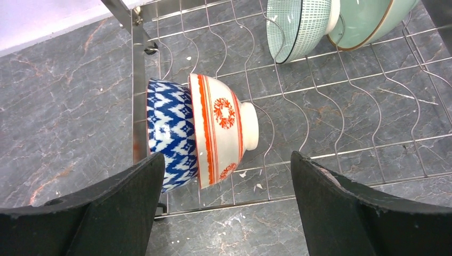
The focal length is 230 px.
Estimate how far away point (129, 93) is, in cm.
37.1
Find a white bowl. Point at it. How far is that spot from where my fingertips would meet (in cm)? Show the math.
Where the fingertips would meet: pixel (226, 157), depth ≈ 14.9 cm
White bowl: pixel (226, 125), depth ≈ 18.1 cm
Forward = object depth - fingertip depth = 18.1 - 14.9 = 3.2 cm
Right of the fingertips ≈ 0.0 cm
Down from the fingertips ≈ -2.1 cm
Total distance = sqrt(forward^2 + right^2 + down^2) = sqrt(3.2^2 + 0.0^2 + (-2.1)^2) = 3.8 cm
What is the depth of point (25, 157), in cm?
37.3
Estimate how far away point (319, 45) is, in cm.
33.4
